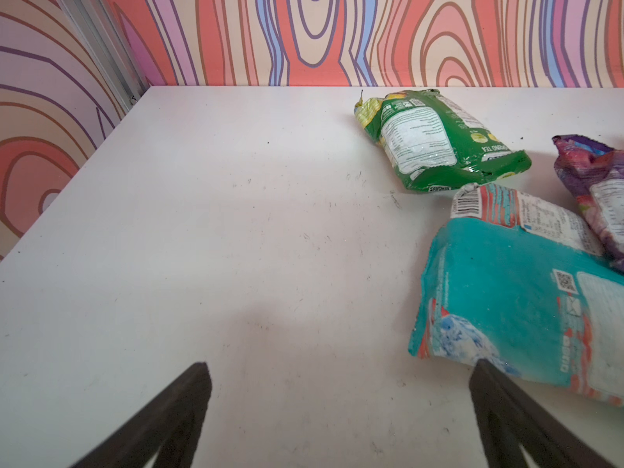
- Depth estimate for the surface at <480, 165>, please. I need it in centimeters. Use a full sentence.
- The surface at <480, 165> appears at a camera distance of 21.6 centimeters.
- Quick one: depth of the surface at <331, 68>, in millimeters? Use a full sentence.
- In this image, the depth of the surface at <331, 68> is roughly 381 millimeters.
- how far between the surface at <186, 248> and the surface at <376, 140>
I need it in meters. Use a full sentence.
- The direct distance between the surface at <186, 248> and the surface at <376, 140> works out to 0.196 meters.
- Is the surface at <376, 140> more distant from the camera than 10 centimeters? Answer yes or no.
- yes
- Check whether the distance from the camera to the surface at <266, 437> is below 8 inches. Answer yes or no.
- yes
